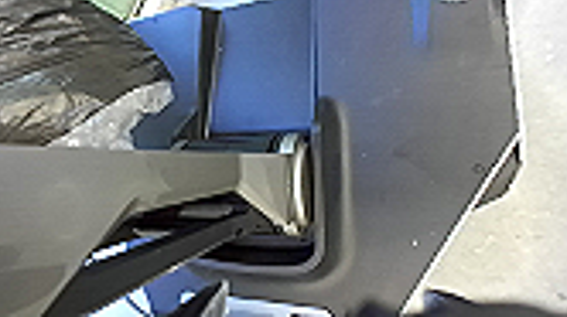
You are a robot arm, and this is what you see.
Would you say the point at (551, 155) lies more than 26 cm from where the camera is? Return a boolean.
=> True
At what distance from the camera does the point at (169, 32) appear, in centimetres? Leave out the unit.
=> 51.4
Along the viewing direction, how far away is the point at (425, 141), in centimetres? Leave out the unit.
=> 36.0
